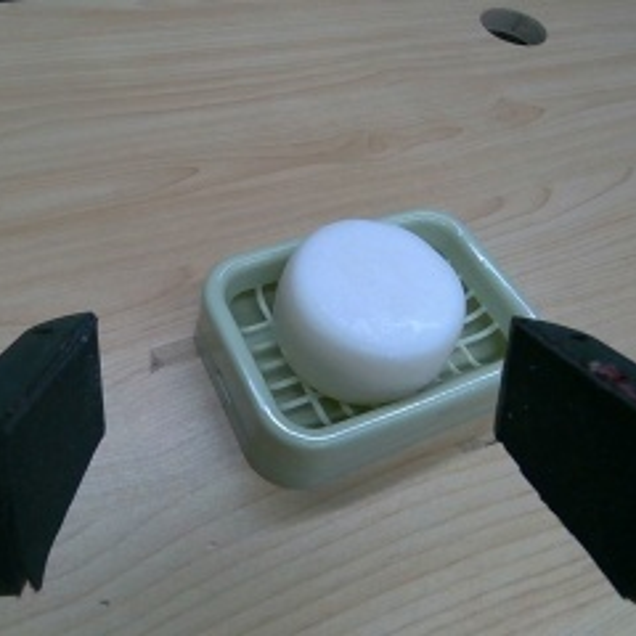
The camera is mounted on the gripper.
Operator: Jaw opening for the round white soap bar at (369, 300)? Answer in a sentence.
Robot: From the image, the width of the round white soap bar at (369, 300) is estimated at 6.1cm.
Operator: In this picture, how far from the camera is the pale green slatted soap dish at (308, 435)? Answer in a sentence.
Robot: The pale green slatted soap dish at (308, 435) has a depth from the camera of 18.4cm.
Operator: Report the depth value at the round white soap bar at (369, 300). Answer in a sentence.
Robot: The round white soap bar at (369, 300) appears at a camera distance of 19.3cm.
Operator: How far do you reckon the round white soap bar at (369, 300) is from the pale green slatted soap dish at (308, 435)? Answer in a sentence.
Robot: A string stretched from the round white soap bar at (369, 300) to the pale green slatted soap dish at (308, 435) would measure 4.9cm.
